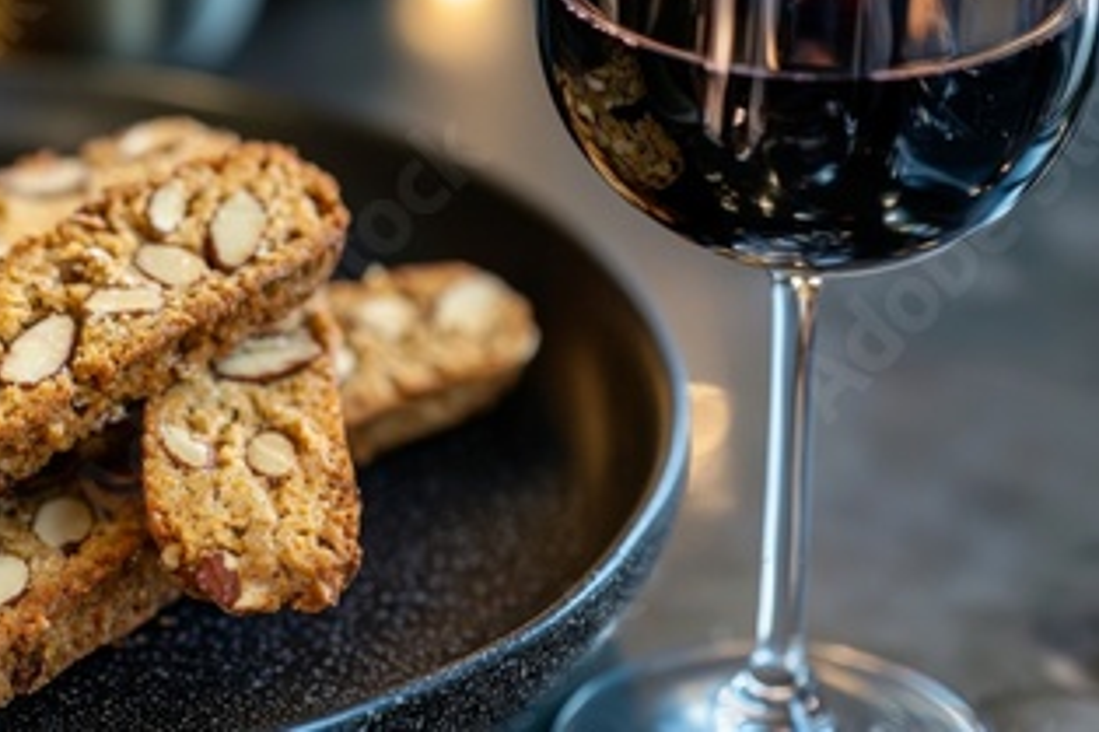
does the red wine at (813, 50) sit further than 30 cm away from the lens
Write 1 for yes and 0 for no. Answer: 1
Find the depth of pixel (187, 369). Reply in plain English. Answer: 59.7 cm or so.
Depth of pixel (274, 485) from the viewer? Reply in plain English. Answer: It's about 58.7 cm away.
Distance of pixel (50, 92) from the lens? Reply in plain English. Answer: About 71.9 cm.
